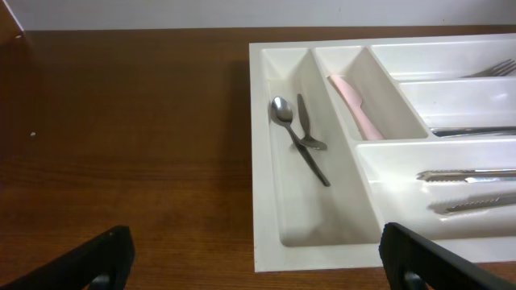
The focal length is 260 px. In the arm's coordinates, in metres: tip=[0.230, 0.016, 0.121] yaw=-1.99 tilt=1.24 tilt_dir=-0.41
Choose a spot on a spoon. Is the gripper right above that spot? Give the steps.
Spoon: at (282, 116)
Where the gripper would land: below the image
Error right in the image ≈ 0.027 m
Error up in the image ≈ 0.221 m
Image right, in the arm's axes = (cos(yaw), sin(yaw)) = (cos(-1.99), sin(-1.99)) = (-0.407, -0.913)
Image up, in the arm's axes = (-sin(yaw), cos(yaw)) = (0.913, -0.407)
Move = error right × image right + error up × image up = 0.027 × (-0.407, -0.913) + 0.221 × (0.913, -0.407) = (0.191, -0.115) m
Target = tip + move = (0.230, 0.016) + (0.191, -0.115) = (0.421, -0.099) m
Distance to move = √(0.191² + (-0.115)²) = 0.223 m
Lined up (within 0.02 m)? 0.223 ≥ 0.02, so no
